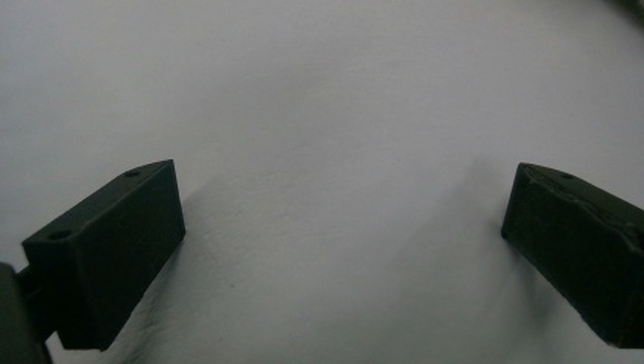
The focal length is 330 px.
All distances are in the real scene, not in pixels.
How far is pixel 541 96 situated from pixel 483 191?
4.8cm

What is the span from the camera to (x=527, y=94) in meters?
0.120

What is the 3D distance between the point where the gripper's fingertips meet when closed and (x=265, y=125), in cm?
3.6

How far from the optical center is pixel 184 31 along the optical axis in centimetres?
12.8

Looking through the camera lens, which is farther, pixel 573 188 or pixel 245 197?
pixel 245 197

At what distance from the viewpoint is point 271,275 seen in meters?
0.092

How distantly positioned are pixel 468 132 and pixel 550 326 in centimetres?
6.2

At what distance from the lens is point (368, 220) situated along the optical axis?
99 mm

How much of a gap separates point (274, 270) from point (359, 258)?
24 mm

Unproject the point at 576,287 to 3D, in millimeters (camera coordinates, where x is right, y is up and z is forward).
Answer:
(48, -20, 62)

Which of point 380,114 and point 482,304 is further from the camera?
point 380,114

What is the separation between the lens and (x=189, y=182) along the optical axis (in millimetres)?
103

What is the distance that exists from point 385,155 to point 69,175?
10.1 cm

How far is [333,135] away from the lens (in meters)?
0.111

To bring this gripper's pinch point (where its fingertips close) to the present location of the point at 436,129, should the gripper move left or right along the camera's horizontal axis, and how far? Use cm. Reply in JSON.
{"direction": "right", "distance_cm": 2.9}

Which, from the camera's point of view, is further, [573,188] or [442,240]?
[442,240]

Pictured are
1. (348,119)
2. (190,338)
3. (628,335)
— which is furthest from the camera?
(348,119)

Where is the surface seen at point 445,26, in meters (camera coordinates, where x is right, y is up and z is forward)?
(0.050, 0.063, 0.132)

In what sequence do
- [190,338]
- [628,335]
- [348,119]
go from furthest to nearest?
[348,119], [190,338], [628,335]

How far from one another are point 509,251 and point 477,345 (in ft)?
0.094

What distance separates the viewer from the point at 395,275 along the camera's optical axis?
0.304 ft

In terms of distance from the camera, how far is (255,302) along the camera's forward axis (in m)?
0.089

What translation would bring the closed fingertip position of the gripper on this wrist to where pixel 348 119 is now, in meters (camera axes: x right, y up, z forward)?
(-0.001, 0.024, 0.002)

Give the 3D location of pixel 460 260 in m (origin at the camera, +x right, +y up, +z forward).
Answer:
(0.040, -0.022, 0.095)

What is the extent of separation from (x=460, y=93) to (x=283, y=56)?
0.219ft

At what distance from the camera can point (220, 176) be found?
10.4 cm

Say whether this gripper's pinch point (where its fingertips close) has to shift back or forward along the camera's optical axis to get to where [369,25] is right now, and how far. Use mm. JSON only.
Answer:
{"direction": "forward", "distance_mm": 20}
